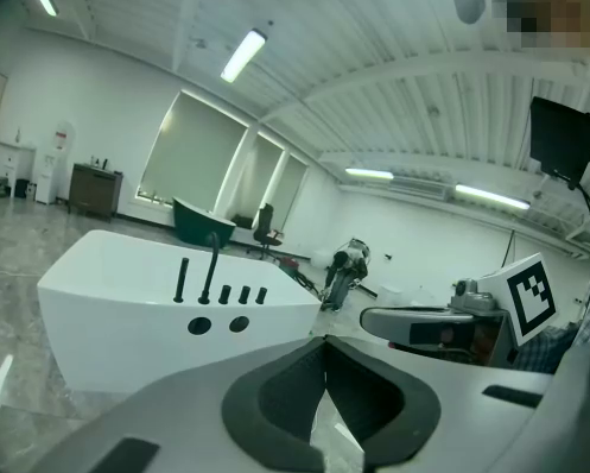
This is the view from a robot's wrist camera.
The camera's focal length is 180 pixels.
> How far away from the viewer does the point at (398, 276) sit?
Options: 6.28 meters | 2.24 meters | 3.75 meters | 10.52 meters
3.75 meters
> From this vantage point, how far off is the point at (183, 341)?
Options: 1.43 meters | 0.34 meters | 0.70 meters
0.70 meters
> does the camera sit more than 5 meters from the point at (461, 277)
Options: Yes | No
No
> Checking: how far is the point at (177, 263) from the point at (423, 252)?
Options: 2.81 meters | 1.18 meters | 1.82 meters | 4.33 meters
4.33 meters
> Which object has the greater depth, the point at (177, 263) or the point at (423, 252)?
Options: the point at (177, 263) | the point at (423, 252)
the point at (423, 252)
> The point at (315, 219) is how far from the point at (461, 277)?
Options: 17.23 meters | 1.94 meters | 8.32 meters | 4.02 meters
4.02 meters
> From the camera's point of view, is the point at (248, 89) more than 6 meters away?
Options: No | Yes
No
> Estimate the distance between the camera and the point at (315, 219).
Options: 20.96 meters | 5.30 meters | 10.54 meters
5.30 meters
